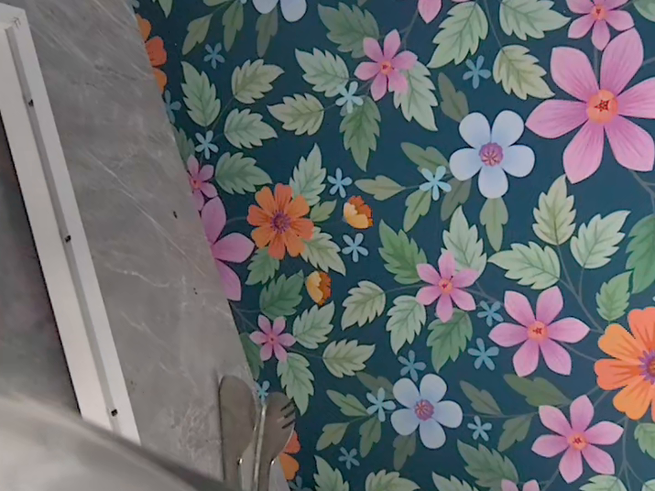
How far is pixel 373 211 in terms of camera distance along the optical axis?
28.56 inches

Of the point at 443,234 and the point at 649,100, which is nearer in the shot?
the point at 649,100

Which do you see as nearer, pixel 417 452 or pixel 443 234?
pixel 443 234

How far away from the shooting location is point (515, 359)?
693mm

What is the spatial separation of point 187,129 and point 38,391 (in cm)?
39.8

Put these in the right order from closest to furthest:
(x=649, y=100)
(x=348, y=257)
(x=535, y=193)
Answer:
(x=649, y=100)
(x=535, y=193)
(x=348, y=257)

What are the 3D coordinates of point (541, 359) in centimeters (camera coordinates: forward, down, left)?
(68.1, 12.2, -24.3)

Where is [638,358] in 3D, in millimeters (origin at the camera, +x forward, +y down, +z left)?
(640, 114, -333)

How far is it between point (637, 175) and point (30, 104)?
1.907ft

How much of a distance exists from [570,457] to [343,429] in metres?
0.279

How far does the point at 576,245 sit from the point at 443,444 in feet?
0.921

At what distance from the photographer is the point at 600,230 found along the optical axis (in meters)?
0.631

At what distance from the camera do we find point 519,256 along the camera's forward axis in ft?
2.195

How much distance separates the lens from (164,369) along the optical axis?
0.618 meters

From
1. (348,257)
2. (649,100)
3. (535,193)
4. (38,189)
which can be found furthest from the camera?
(348,257)

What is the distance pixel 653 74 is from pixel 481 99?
0.169m

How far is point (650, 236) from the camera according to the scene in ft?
2.012

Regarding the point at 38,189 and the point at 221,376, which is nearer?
the point at 38,189

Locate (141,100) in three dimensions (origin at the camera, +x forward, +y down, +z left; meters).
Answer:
(0.697, -0.152, 0.208)

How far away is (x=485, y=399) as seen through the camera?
0.715 meters

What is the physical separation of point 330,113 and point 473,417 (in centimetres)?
37.9

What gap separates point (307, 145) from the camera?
2.431ft

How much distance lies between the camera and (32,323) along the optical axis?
1.641 feet
